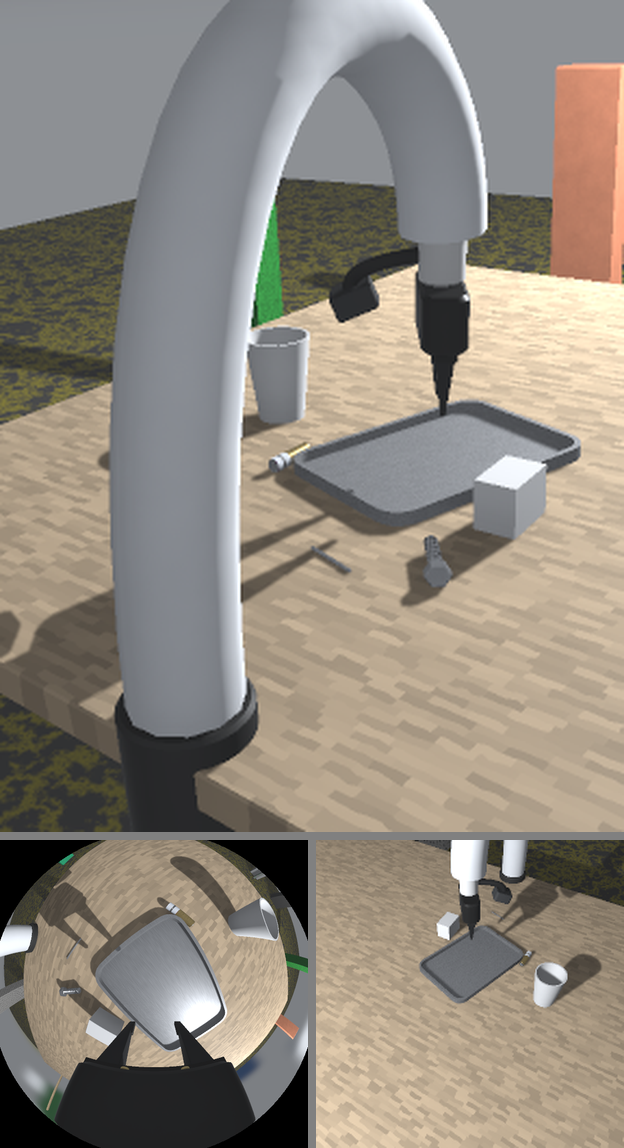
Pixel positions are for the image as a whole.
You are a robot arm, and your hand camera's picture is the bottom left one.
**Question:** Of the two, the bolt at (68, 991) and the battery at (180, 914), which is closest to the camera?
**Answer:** battery

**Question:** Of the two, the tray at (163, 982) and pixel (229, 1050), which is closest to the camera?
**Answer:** tray at (163, 982)

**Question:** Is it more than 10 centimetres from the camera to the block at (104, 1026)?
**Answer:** yes

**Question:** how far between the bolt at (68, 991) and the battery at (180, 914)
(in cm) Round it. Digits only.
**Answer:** 25

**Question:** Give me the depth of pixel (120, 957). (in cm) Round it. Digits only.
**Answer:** 15

